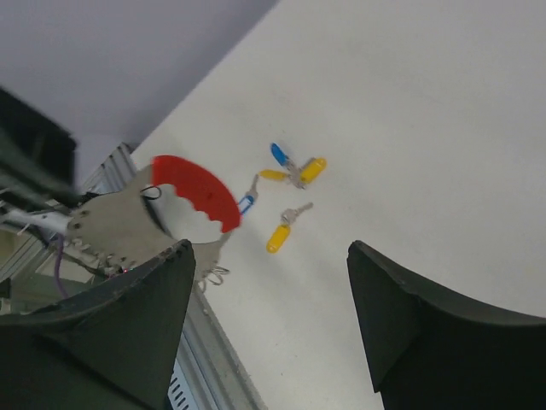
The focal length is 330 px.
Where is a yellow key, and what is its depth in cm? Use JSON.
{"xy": [281, 234], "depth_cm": 49.2}
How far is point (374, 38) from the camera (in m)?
0.565
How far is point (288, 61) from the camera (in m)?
0.642
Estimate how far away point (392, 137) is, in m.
0.475
